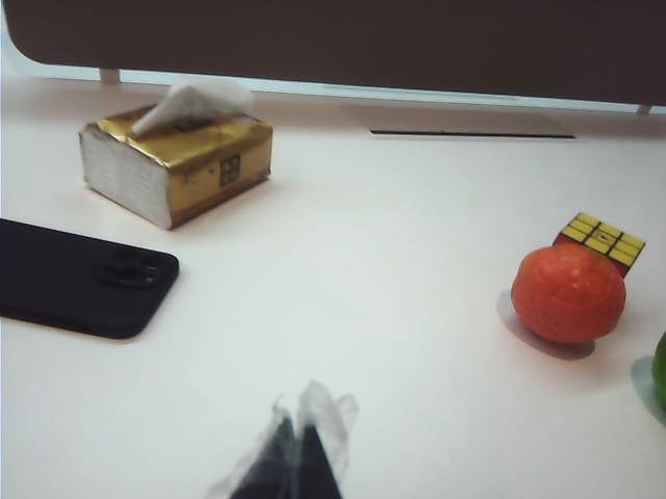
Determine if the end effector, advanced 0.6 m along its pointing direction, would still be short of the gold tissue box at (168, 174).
nope
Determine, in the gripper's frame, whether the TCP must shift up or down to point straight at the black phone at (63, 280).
down
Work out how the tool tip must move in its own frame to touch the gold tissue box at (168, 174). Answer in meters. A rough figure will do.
left by 0.12 m; down by 0.04 m; forward by 0.27 m
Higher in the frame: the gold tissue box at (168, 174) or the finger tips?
the gold tissue box at (168, 174)
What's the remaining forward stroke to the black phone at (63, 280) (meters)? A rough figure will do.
0.19 m
